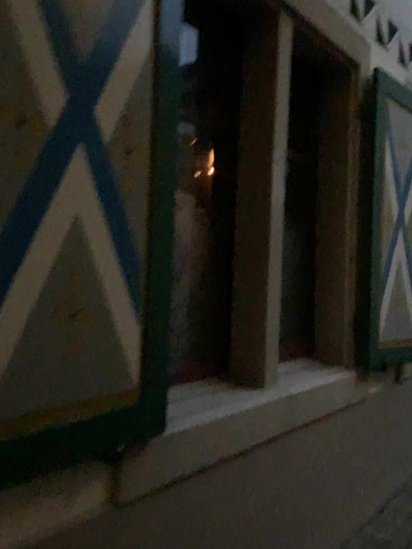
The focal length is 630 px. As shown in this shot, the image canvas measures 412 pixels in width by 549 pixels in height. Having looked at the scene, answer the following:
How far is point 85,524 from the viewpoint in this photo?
1.60 metres

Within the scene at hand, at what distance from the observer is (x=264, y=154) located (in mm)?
2464

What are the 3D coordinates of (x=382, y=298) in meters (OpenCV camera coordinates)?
(0.93, 0.13, 3.29)

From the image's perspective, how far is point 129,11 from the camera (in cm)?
159

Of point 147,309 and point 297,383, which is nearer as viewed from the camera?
point 147,309

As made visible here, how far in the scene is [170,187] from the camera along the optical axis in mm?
1765

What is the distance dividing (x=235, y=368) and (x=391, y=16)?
7.93ft

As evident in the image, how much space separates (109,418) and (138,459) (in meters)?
0.24

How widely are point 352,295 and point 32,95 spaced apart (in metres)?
2.17

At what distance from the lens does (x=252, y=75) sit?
2490mm

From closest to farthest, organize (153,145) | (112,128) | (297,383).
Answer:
(112,128), (153,145), (297,383)

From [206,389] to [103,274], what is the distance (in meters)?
0.95

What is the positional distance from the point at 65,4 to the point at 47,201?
0.45 meters

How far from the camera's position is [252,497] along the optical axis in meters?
2.30

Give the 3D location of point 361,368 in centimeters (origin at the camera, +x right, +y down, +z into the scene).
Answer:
(79, 48, 318)

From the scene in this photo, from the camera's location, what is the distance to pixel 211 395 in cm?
230

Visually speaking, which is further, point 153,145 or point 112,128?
point 153,145

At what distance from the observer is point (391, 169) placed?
3329mm

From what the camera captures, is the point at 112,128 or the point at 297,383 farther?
the point at 297,383

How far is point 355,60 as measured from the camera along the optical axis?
10.2 feet

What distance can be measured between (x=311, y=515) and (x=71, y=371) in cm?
170

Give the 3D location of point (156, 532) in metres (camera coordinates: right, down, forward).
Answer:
(-0.15, 0.75, 1.84)

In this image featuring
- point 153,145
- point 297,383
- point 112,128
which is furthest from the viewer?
point 297,383
